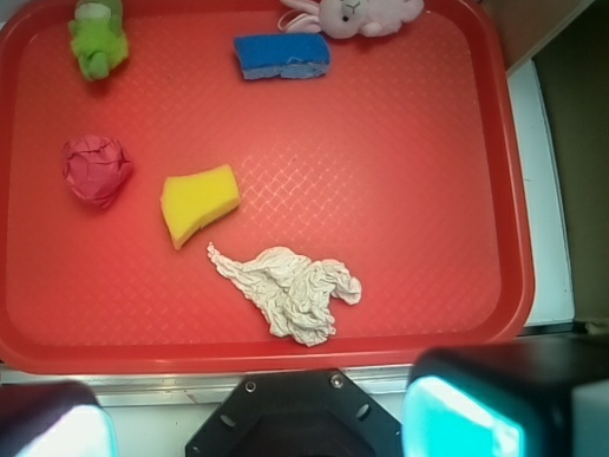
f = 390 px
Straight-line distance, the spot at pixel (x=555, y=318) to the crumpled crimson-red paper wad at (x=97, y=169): 367mm.
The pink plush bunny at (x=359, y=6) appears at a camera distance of 301mm.
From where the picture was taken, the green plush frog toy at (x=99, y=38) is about 271mm away.
